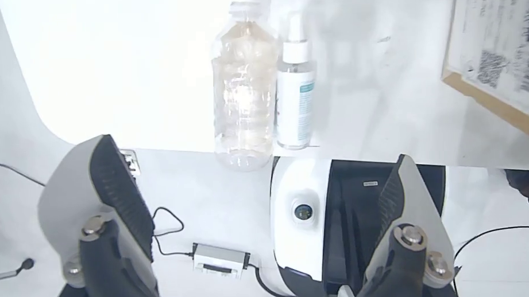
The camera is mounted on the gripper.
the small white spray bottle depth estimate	0.271 m
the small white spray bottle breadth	0.037 m
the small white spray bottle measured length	0.140 m
